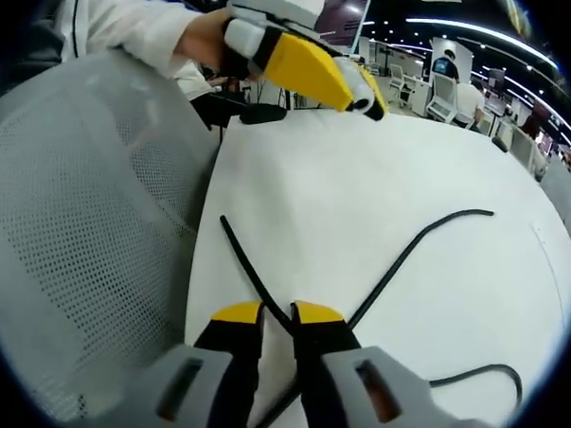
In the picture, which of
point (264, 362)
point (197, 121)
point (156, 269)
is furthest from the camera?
point (197, 121)

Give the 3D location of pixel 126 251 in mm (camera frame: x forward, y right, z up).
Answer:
(130, -137, -32)

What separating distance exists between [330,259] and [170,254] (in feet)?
0.496

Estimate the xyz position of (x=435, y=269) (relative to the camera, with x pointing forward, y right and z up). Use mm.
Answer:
(140, 137, -50)

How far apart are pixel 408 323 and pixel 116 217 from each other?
25.4 centimetres

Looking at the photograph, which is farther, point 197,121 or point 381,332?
point 197,121

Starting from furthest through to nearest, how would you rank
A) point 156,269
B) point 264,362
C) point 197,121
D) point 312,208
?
1. point 197,121
2. point 312,208
3. point 156,269
4. point 264,362

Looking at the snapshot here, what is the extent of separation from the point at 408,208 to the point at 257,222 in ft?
0.546

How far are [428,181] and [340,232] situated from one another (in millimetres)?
178

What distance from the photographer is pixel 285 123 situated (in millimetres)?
371

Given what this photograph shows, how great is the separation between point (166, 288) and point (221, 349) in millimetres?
120

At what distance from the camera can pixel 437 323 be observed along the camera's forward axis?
0.346ft

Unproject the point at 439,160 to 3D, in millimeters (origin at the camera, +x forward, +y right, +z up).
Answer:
(279, 286, 99)

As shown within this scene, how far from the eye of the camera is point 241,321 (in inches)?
3.41

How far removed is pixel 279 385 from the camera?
0.090 m

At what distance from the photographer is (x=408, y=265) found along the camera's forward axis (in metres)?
0.147

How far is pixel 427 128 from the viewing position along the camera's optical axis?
0.400m

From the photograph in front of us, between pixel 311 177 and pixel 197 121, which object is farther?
pixel 197 121

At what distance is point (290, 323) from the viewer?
11.7 cm

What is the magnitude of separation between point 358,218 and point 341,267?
6.0 centimetres

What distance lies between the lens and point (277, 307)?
128mm

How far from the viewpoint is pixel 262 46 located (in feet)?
0.262

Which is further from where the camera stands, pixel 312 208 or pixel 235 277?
pixel 312 208
